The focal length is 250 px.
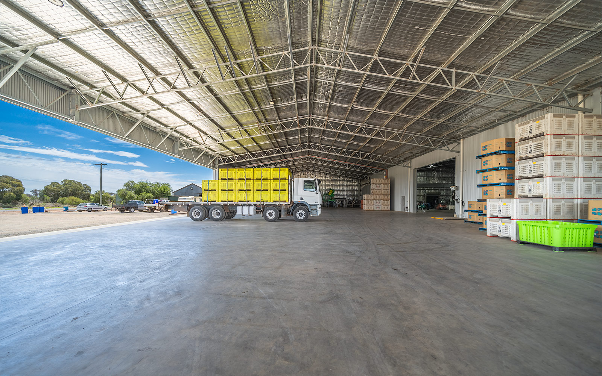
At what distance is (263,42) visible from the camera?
10.2 meters

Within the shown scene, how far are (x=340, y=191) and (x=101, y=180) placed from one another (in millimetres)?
41181

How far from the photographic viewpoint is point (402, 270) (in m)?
5.26

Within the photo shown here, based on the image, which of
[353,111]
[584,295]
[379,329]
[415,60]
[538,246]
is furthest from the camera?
[353,111]

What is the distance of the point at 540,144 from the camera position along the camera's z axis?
8922mm

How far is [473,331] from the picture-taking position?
2.80 metres

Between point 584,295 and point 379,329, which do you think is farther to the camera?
point 584,295

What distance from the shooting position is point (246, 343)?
255 cm

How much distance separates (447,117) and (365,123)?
18.1 ft

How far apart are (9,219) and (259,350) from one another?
27.8 m

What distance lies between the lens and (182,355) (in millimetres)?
2344

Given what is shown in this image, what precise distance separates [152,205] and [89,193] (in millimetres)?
26868

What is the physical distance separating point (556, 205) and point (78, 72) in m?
18.9

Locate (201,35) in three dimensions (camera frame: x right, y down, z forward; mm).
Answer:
(-3682, -5609, 9148)

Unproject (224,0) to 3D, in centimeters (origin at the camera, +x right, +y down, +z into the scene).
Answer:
(-236, -582, 769)

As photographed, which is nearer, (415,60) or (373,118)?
(415,60)

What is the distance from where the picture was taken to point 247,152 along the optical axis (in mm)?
27500

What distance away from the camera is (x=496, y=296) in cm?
383

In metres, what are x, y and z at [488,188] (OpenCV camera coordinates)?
(9.36, 0.05, 12.37)

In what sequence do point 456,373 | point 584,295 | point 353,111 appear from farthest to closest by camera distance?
1. point 353,111
2. point 584,295
3. point 456,373

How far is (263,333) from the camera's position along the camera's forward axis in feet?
8.99

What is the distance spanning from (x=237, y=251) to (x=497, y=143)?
495 inches
